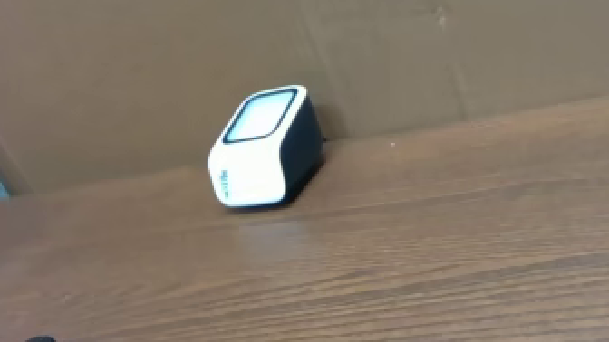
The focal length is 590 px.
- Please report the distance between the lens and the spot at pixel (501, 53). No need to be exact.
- roughly 58 cm
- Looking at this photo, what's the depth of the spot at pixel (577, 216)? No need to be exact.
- roughly 40 cm
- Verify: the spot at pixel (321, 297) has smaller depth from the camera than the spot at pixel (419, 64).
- yep
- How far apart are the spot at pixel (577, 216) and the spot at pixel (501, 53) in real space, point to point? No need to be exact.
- roughly 23 cm
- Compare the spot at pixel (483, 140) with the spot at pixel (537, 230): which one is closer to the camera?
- the spot at pixel (537, 230)
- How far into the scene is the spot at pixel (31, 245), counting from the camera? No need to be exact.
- roughly 78 cm
